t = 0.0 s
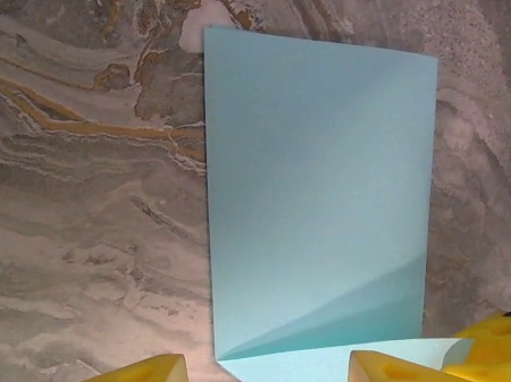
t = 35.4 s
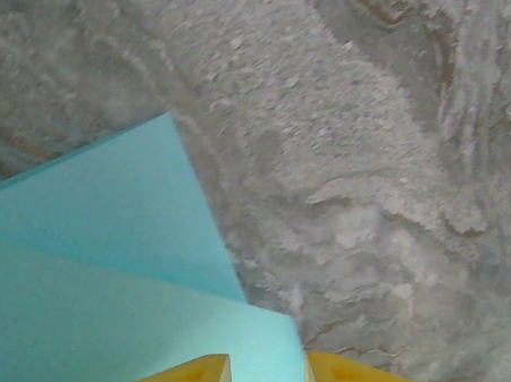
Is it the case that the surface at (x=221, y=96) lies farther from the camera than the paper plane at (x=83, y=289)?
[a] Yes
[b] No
a
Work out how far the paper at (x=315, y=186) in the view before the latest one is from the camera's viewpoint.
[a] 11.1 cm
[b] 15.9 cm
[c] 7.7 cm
b
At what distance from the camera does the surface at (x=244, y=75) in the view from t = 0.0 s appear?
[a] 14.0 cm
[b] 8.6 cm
a
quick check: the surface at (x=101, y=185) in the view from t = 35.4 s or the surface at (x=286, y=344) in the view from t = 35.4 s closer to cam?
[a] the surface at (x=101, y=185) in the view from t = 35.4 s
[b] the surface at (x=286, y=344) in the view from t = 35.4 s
a
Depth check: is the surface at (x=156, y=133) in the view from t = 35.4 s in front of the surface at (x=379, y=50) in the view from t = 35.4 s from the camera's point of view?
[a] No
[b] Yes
b
